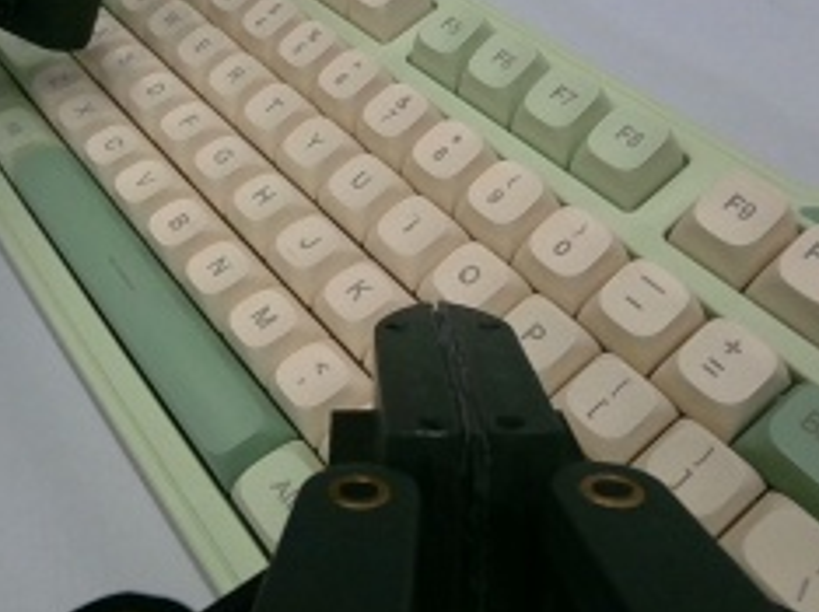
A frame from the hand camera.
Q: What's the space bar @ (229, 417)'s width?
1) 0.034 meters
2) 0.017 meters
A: 2
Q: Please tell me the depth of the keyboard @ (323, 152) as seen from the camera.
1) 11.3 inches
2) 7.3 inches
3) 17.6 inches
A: 2
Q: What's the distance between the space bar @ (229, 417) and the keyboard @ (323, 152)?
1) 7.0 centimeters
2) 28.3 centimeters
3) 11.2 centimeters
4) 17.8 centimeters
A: 1
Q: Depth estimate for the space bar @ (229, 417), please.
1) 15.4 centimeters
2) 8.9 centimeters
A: 1
